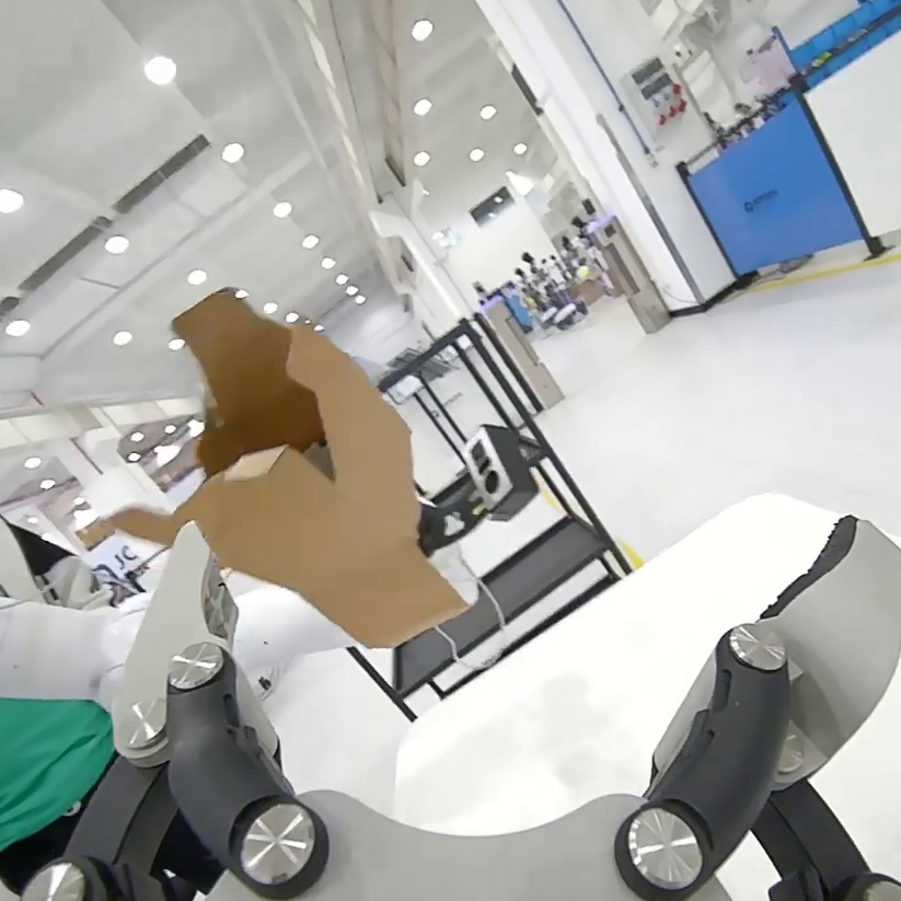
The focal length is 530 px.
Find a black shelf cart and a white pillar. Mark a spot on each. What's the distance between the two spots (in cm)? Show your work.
Black shelf cart: at (577, 543), depth ≈ 153.6 cm
White pillar: at (577, 73), depth ≈ 366.5 cm
Gap across the image ≈ 333.9 cm
Depth gap = 366.5 − 153.6 = 212.9 cm
Straight-line distance = √(gap across the image² + depth gap²) = √(333.9² + 212.9²) = 396.0 cm
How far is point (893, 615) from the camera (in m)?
0.078
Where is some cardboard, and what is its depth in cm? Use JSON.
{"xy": [286, 523], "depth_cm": 26.6}
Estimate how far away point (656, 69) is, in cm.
375.4
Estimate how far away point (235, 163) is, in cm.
435.4
